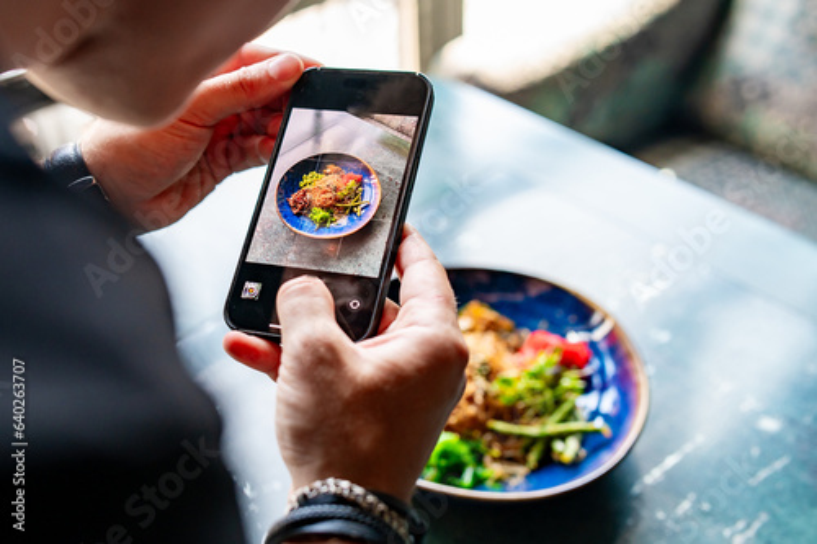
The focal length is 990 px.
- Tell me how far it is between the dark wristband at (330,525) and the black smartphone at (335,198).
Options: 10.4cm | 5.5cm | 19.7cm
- 19.7cm
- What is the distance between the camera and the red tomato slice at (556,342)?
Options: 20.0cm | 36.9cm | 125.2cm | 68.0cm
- 68.0cm
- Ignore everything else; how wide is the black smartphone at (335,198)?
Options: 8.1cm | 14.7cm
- 8.1cm
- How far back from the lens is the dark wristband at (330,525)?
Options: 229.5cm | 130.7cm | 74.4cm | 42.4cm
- 42.4cm
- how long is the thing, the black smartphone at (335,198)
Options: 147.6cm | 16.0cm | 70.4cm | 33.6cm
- 16.0cm
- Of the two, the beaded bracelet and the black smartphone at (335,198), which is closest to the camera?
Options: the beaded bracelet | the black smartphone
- the beaded bracelet
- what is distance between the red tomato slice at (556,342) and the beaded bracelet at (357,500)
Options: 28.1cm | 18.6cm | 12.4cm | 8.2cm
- 28.1cm
